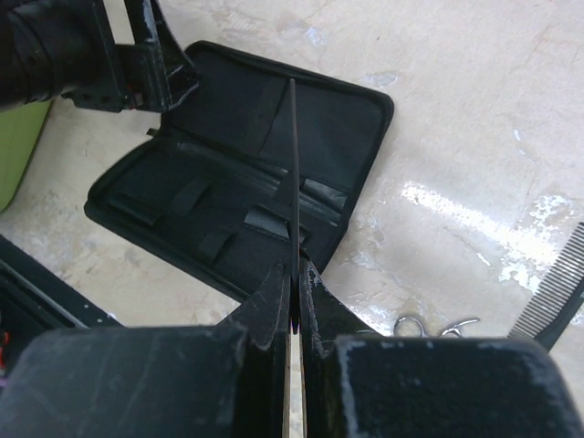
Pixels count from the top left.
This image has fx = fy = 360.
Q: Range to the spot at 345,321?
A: ~8.3 cm
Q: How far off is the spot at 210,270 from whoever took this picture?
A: ~28.6 cm
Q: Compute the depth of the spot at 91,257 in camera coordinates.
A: ~39.6 cm
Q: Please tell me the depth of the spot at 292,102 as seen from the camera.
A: ~31.8 cm
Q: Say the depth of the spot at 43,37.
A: ~22.2 cm
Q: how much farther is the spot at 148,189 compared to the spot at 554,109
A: ~6.8 cm
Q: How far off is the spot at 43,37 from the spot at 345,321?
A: ~26.0 cm
